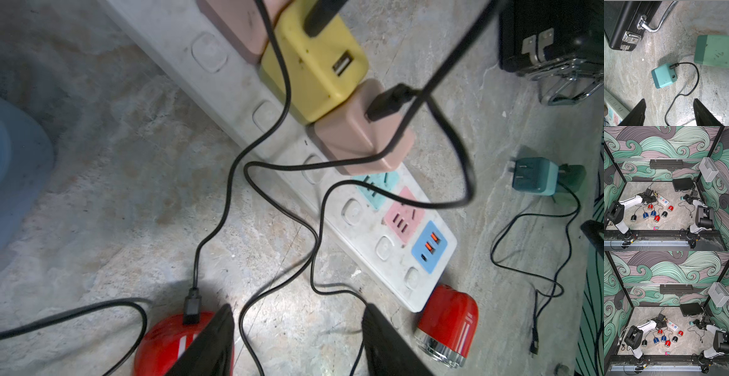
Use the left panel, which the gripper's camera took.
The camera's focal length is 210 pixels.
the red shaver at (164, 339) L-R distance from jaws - left: 7 centimeters
